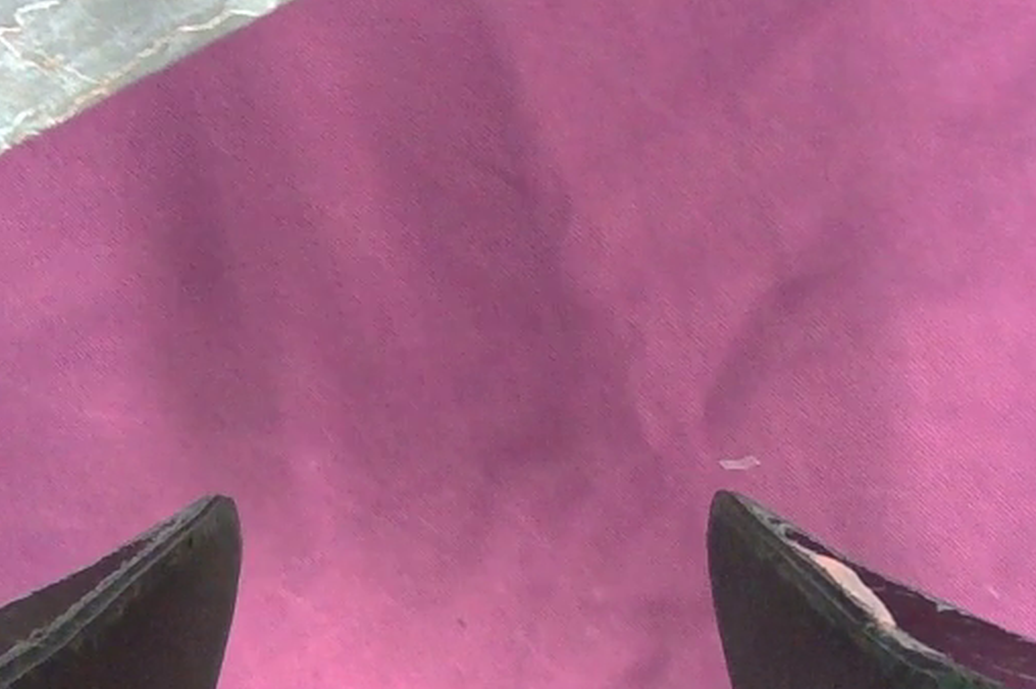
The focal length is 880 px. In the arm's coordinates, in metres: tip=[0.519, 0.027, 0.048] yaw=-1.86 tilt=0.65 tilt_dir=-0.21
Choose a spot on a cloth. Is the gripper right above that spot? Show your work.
Cloth: at (806, 208)
Going straight down, the gripper lands at: (478, 464)
Error right in the picture ≈ 0.060 m
Error up in the picture ≈ 0.050 m
Picture right, in the arm's axes = (cos(yaw), sin(yaw)) = (cos(-1.86), sin(-1.86)) = (-0.285, -0.958)
Picture up, in the arm's axes = (-sin(yaw), cos(yaw)) = (0.958, -0.285)
Move = error right × picture right + error up × picture up = 0.060 × (-0.285, -0.958) + 0.050 × (0.958, -0.285) = (0.031, -0.072) m
New position = tip + move = (0.519, 0.027) + (0.031, -0.072) = (0.550, -0.045) m
Distance to move = √(0.031² + (-0.072)²) = 0.078 m
Lined up (within 0.02 m)? 0.078 ≥ 0.02, so no
